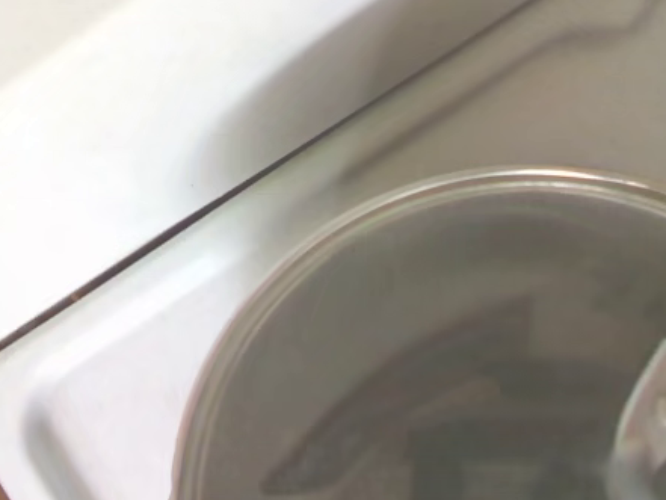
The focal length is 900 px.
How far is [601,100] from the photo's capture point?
0.933 ft

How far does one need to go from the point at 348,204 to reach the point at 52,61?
4.80 inches

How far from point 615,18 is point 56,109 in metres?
0.174

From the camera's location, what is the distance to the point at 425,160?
28.9 cm

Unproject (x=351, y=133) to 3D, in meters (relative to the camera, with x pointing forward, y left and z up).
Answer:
(0.288, -0.006, 0.037)

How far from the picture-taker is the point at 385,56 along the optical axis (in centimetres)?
26.4

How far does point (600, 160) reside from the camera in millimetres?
287

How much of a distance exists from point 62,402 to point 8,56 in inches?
5.79

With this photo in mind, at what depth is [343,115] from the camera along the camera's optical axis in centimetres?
28.3

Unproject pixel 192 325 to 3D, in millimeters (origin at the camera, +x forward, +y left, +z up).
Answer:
(299, 46, -25)

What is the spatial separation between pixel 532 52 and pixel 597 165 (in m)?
0.041

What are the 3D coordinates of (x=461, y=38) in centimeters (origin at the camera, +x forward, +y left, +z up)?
(28.0, -4.0, 6.6)

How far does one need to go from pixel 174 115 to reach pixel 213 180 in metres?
0.049

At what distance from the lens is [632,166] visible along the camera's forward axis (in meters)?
0.286

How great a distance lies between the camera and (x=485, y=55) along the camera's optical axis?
0.931ft

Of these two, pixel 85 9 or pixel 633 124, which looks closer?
pixel 85 9

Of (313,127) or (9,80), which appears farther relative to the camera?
(313,127)

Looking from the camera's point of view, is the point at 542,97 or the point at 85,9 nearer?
the point at 85,9

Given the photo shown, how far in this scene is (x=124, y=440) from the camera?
1.003ft

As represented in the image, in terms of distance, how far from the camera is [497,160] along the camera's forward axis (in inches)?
11.37

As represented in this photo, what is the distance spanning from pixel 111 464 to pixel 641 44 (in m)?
0.219
